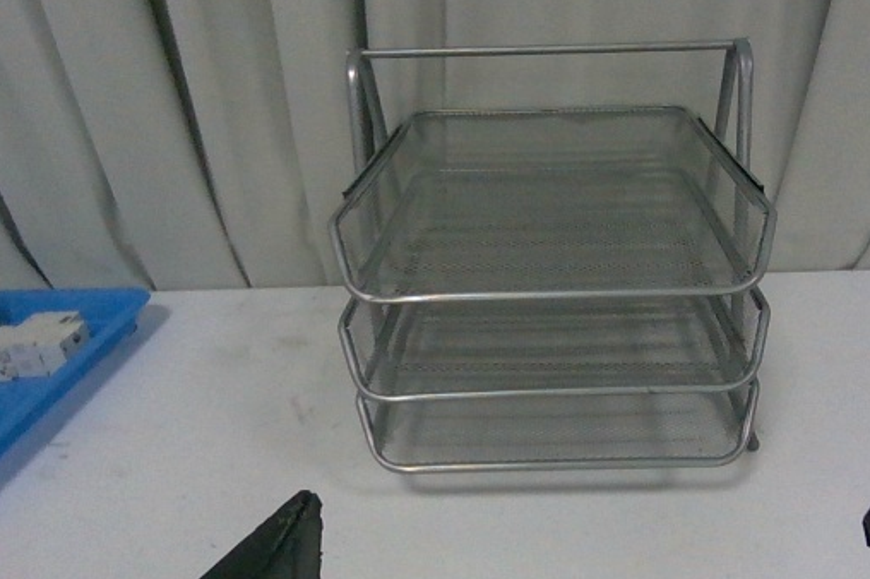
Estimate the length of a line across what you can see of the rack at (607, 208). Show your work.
True size: about 24.1 cm
Edge pixels: (340, 263), (768, 251)
Size in pixels = sqrt((768 - 340)^2 + (263 - 251)^2) = 428 px
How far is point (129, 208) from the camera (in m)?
0.672
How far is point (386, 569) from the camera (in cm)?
41.4
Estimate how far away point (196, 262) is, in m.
0.710
